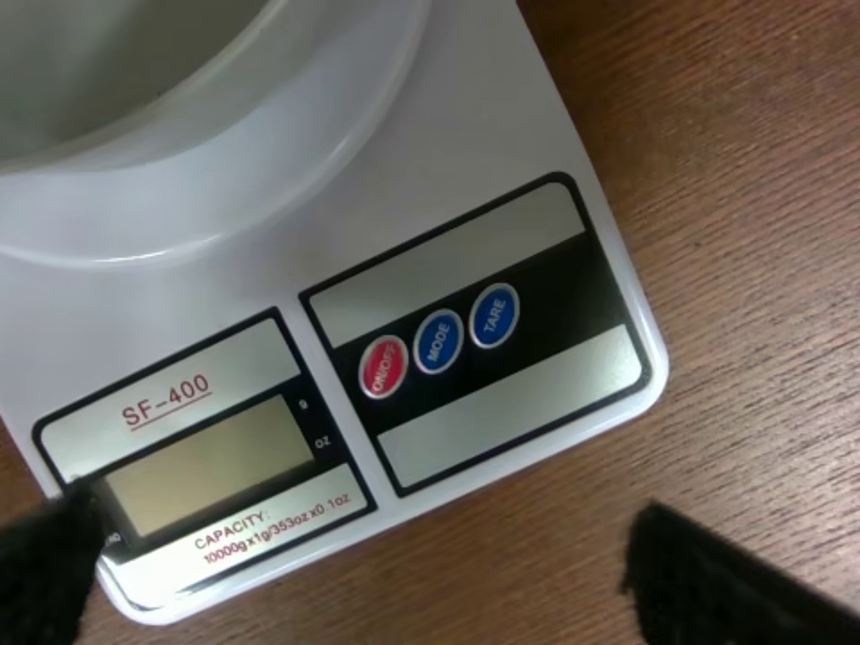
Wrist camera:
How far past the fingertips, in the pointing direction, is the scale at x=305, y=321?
Around 5.2 centimeters to go.
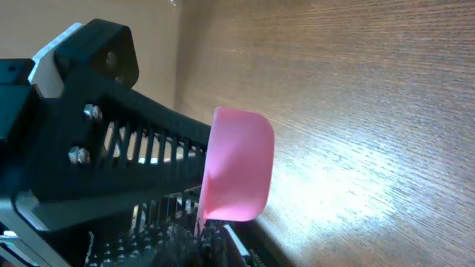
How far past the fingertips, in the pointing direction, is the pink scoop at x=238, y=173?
Around 1.6 centimeters to go.
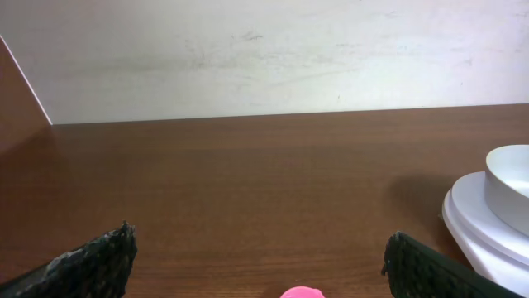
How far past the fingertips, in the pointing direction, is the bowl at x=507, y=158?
Around 18.9 centimeters to go.
